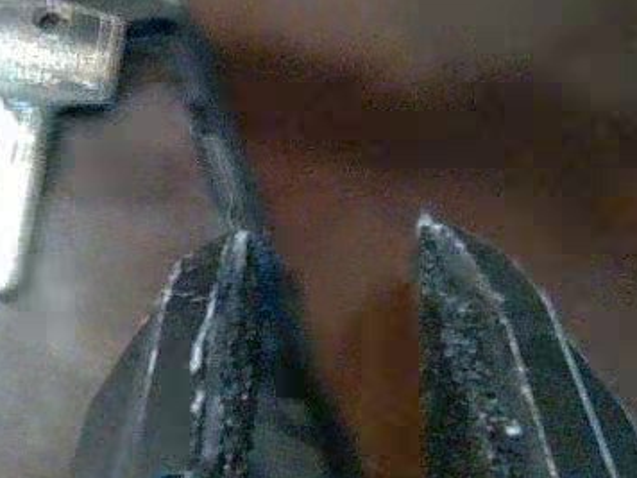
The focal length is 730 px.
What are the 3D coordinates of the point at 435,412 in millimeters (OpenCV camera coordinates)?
(14, 21, 95)

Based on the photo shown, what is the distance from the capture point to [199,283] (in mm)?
89

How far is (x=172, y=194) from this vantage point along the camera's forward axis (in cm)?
11.8

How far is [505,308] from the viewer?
84 millimetres

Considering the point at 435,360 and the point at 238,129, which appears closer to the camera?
the point at 435,360

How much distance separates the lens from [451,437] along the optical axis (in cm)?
8.8

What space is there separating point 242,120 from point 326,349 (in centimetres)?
4.6

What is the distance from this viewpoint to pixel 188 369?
0.257ft

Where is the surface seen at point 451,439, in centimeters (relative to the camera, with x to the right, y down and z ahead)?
(1.5, 2.3, 8.8)

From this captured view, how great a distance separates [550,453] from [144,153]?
77mm

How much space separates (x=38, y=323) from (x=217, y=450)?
1.75 inches

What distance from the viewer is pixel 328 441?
10.5cm

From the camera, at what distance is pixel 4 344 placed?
0.339 ft

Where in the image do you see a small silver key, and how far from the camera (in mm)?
(22, 122), 115 mm

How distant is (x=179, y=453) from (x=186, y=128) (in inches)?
2.66

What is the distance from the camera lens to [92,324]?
0.11 m

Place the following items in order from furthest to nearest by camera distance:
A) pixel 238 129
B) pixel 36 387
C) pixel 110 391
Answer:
1. pixel 238 129
2. pixel 36 387
3. pixel 110 391

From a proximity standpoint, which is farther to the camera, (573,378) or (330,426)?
(330,426)
